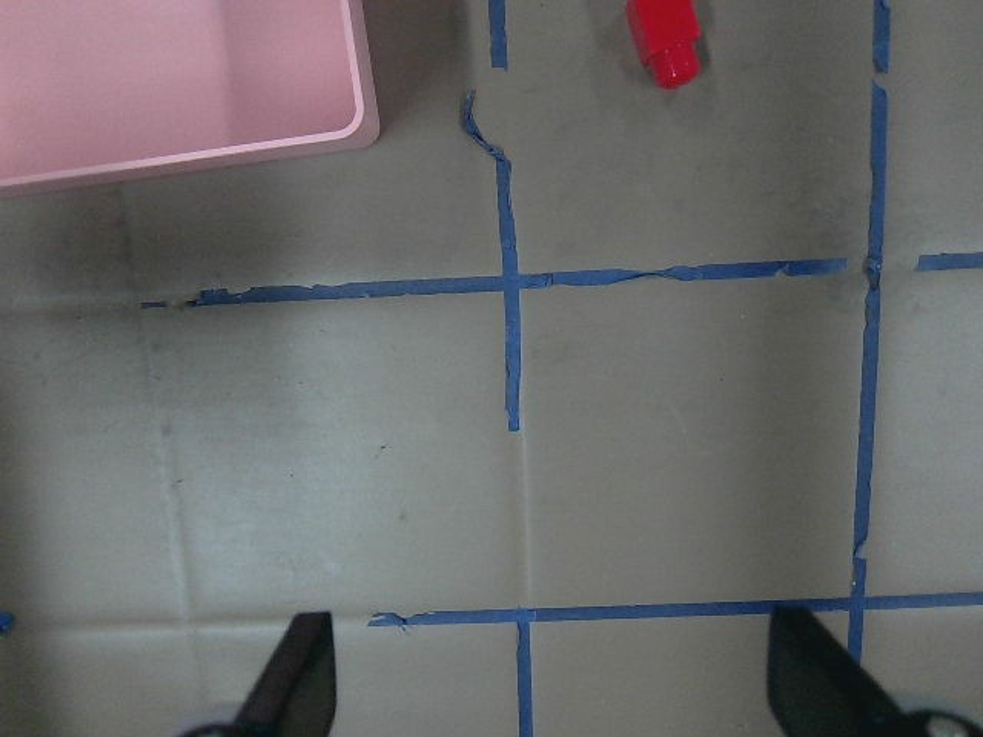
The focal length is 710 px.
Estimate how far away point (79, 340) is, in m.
0.484
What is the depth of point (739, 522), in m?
0.497
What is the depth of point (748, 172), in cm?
45.6
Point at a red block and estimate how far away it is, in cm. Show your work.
Location: (664, 37)
Edges: (635, 44), (696, 44)
Size in pixels = 696 − 635 = 61 px
Physical size ≈ 3.6 cm
Distance = focal length × physical size / size in pixels = 710 × 3.6 / 61 = 41.9 cm
